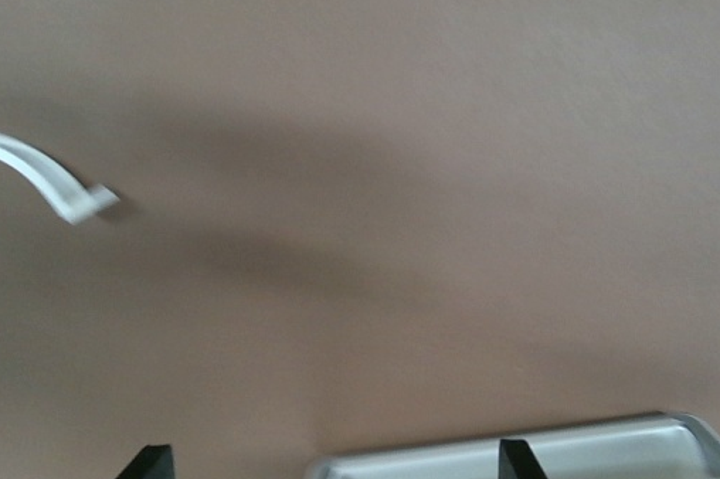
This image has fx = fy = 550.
Input: The white curved clip - up or down from the tool axis in the wrist image?
Output: Up
Input: Could you tell me how far to the left or right the white curved clip is from the fingers?
Output: 18.4 cm to the left
Input: how far ahead along the gripper direction is the white curved clip
Output: Roughly 19.7 cm
